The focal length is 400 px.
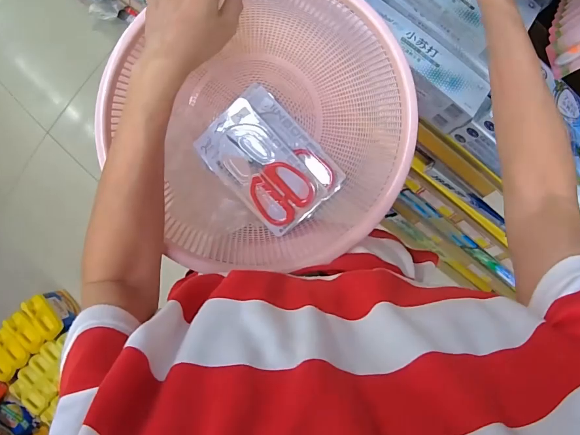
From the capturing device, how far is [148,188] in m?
0.316

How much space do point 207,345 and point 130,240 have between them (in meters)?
0.118

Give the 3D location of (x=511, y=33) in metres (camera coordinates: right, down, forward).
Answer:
(0.190, -0.161, 0.285)

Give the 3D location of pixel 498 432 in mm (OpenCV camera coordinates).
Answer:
(103, 112, 164)

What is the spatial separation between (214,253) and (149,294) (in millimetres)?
97

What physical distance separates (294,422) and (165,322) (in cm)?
11.1

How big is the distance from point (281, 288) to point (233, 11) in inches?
9.48

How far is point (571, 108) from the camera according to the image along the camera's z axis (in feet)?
1.590

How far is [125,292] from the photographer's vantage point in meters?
0.306

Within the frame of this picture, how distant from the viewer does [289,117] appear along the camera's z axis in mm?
457

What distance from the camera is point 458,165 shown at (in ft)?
1.971

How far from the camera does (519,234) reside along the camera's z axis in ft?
1.034

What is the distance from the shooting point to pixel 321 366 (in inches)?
8.84

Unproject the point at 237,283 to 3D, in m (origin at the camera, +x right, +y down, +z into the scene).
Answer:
(-0.039, 0.048, 0.295)

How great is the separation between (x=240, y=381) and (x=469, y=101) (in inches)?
17.42

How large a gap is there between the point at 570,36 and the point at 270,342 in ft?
1.496

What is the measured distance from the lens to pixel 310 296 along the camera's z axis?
0.968 feet

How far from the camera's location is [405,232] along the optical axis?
1.212 m
